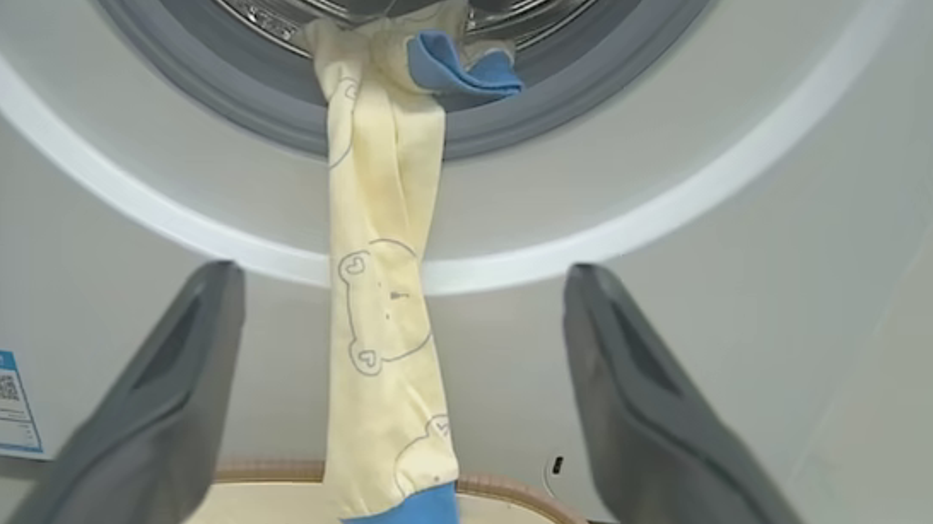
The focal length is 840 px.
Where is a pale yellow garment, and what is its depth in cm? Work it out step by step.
Pixel: (390, 451)
Endpoints: (386, 20), (407, 496)
Apparent size = √((407 - 386)² + (496 - 20)²) = 476 px
Physical size ≈ 24.9 cm
Depth = focal length · physical size / apparent size = 840 · 24.9 / 476 = 43.9 cm
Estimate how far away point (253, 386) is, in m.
0.522
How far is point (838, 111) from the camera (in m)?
0.386
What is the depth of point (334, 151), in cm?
42.2
